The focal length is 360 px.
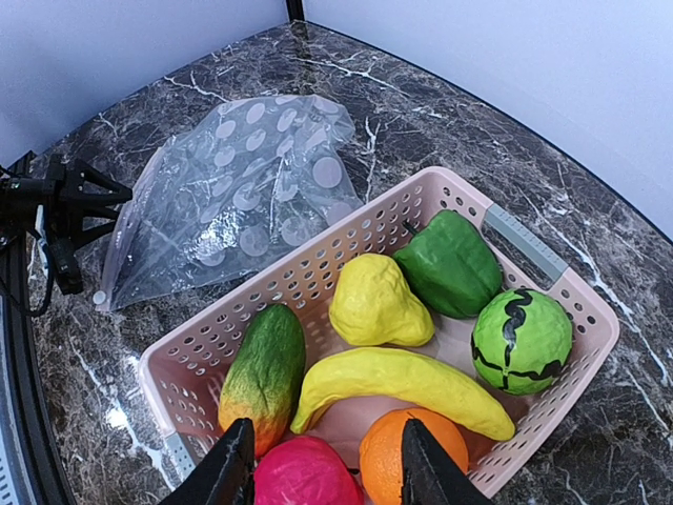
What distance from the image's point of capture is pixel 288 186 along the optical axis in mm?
298

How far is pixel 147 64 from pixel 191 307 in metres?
0.634

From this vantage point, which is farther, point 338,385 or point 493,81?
point 493,81

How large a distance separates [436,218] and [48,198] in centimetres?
36.7

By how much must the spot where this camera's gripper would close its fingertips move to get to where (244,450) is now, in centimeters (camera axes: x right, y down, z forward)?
(-2.2, -0.1, -1.2)

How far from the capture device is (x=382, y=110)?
1.598 feet

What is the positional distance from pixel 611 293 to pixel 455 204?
0.204 meters

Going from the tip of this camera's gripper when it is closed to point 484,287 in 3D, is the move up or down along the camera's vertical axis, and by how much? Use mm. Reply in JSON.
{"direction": "up", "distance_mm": 25}

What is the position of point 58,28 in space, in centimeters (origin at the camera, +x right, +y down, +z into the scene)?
(-53.6, -44.7, 48.2)

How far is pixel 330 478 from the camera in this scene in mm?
189

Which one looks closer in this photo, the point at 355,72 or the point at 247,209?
the point at 247,209

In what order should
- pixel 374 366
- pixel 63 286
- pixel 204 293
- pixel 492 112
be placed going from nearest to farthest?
pixel 374 366, pixel 63 286, pixel 204 293, pixel 492 112

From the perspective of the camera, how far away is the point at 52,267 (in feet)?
0.891

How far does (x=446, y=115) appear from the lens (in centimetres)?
47.0

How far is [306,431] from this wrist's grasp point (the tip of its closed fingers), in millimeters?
183

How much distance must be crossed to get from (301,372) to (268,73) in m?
0.542

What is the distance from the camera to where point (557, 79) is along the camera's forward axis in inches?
14.94

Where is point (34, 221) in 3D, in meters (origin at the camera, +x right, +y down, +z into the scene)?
(-0.309, -0.034, 0.293)

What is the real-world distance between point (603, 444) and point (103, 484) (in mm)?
452

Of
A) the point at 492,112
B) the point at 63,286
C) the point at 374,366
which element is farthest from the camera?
the point at 492,112

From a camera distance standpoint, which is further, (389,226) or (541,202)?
(541,202)

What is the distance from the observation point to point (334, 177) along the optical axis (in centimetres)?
29.8

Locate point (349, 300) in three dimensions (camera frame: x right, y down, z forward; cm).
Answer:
(1.7, 3.4, 26.0)

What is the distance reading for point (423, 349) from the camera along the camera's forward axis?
0.946ft

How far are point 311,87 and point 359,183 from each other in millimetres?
238

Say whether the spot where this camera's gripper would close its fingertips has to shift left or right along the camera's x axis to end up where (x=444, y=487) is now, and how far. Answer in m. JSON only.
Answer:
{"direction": "right", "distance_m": 0.023}

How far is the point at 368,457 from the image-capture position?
0.654 feet
